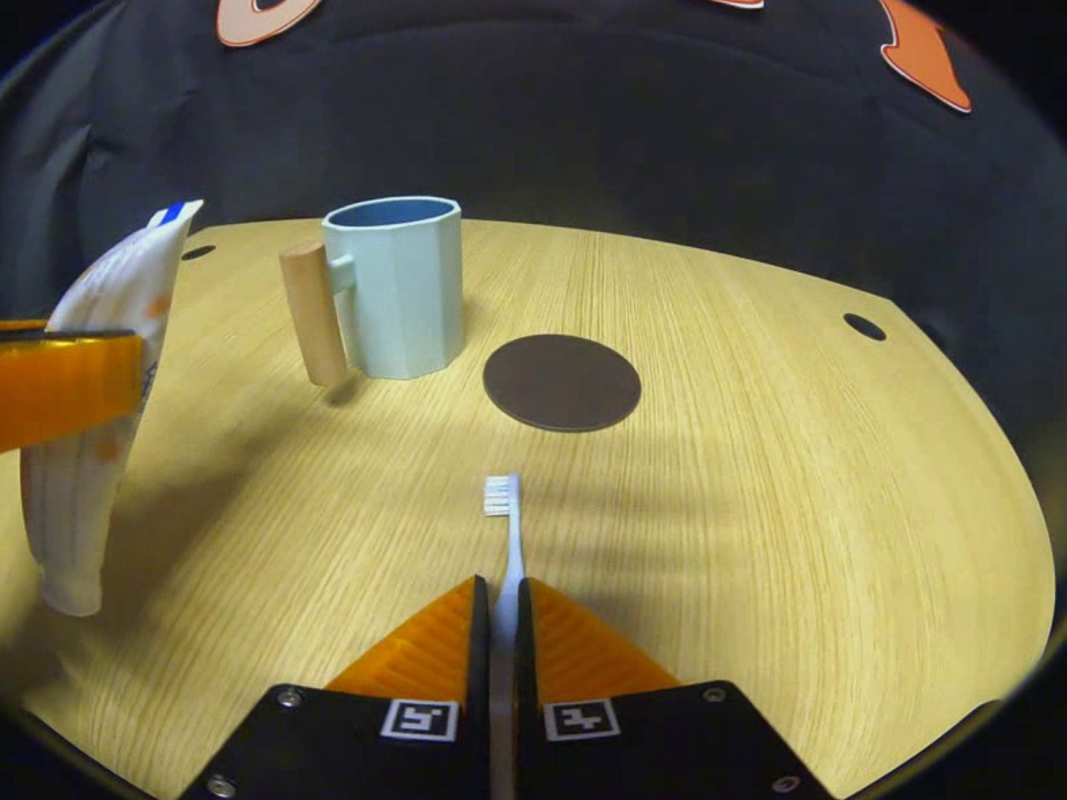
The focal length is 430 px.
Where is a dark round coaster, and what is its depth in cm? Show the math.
Location: (561, 381)
Opposite edges: (483, 383), (640, 383)
Size in the image = 640 - 483 = 157 px
Physical size ≈ 8.7 cm
Distance = focal length * physical size / size in the image = 430 * 8.7 / 157 = 23.8 cm
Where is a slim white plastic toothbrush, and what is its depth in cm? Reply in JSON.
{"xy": [501, 486], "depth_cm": 17.8}
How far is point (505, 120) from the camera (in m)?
0.362
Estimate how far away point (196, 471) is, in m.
0.179
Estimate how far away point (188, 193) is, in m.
0.430
